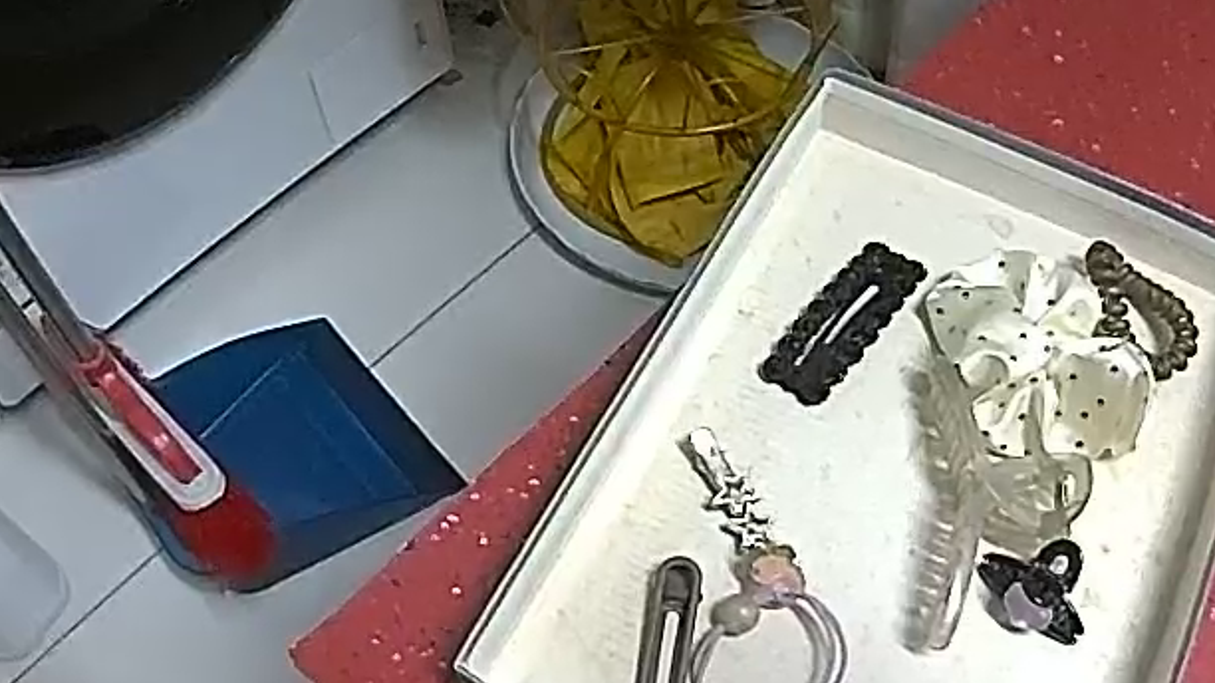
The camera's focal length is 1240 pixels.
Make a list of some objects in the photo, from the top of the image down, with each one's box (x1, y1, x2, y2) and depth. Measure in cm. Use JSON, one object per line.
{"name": "black hair clip", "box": [758, 242, 925, 407], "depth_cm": 46.7}
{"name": "white scrunchie", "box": [919, 250, 1155, 465], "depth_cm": 41.6}
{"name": "blue dustpan", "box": [147, 320, 467, 590], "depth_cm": 108.6}
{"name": "clear claw clip", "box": [911, 357, 1094, 653], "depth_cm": 41.1}
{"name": "black hair clip", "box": [979, 538, 1084, 645], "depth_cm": 39.3}

